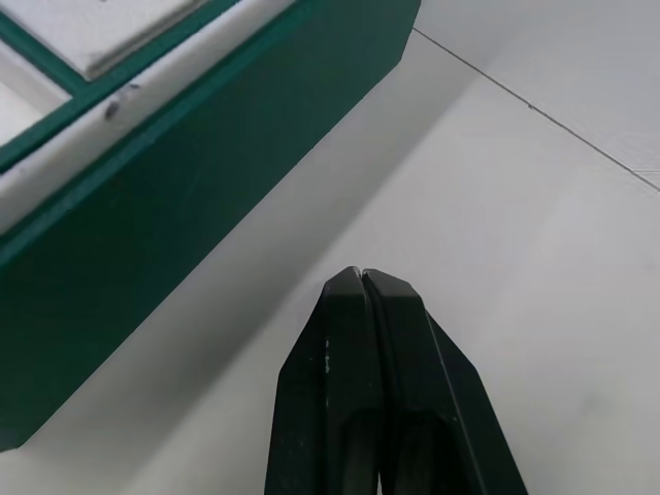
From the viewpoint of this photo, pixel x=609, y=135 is 17 cm away.
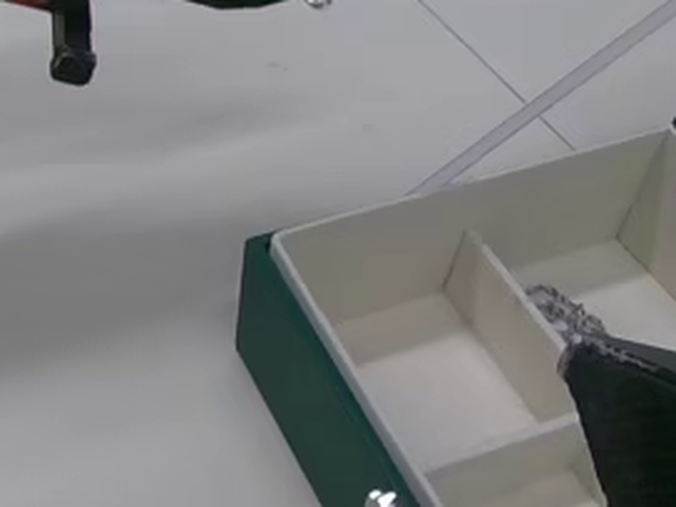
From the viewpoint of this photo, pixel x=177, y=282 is 37 cm away.
